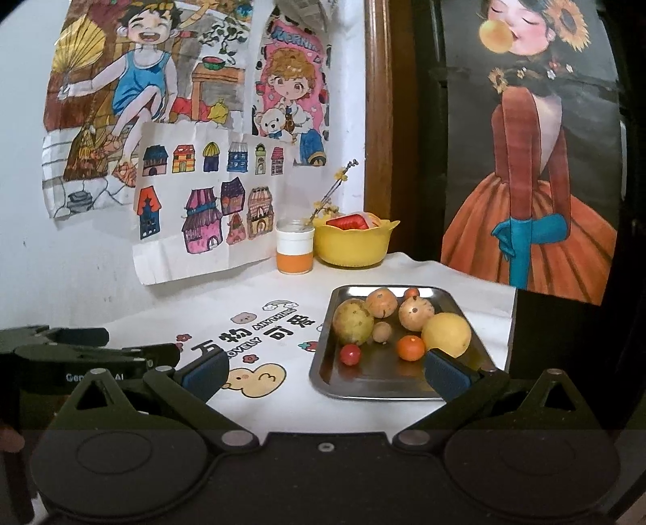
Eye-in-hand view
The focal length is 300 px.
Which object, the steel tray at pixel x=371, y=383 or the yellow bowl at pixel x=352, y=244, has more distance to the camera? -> the yellow bowl
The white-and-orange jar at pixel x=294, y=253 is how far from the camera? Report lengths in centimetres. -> 63 cm
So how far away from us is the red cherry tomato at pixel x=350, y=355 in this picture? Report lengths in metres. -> 0.33 m
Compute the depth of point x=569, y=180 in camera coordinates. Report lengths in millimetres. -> 651 mm
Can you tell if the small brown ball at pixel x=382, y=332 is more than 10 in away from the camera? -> yes
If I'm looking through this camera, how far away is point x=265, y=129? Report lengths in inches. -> 22 in
